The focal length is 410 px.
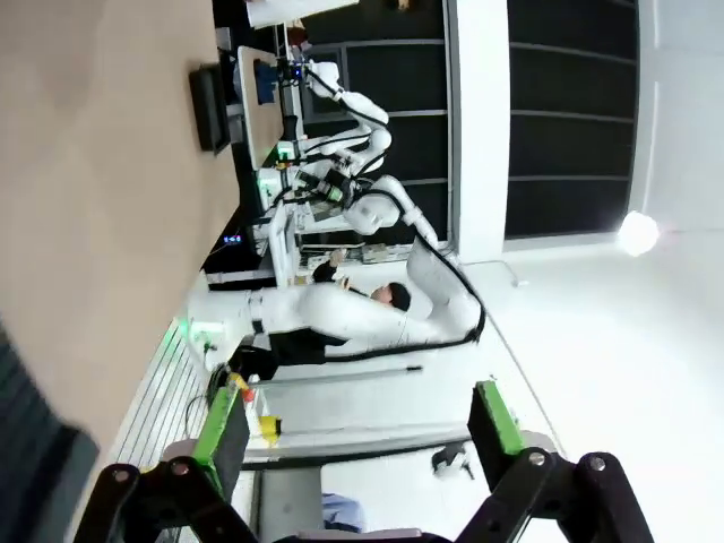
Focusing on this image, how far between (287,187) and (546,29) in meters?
4.30

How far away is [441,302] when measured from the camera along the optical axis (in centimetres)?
103.6

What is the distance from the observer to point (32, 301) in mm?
261

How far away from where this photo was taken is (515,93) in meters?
4.50

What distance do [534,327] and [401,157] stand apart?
258.6 cm

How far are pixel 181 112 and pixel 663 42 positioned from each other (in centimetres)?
589.8

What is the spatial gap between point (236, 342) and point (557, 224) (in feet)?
18.25

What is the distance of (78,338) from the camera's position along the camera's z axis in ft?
1.06

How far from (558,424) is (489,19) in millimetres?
4168

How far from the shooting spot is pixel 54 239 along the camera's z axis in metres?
0.30

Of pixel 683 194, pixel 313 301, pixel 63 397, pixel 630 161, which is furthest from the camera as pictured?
pixel 630 161

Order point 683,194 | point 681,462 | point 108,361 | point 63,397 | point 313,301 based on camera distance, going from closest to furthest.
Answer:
point 63,397 < point 108,361 < point 313,301 < point 681,462 < point 683,194

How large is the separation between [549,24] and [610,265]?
10.978ft

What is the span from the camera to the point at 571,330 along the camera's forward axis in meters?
3.99

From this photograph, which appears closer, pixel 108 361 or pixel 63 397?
pixel 63 397

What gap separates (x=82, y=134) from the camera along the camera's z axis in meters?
0.34

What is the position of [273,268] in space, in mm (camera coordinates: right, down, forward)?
(-482, -50, 2205)

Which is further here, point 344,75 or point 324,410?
point 344,75

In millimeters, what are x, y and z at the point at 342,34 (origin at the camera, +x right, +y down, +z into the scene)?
(-219, -2784, 4122)

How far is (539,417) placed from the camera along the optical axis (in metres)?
3.11

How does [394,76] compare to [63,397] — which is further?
[394,76]

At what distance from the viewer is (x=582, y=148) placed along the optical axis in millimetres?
4894

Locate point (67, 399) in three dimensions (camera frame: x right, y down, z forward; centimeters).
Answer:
(-26.4, 11.0, 29.0)
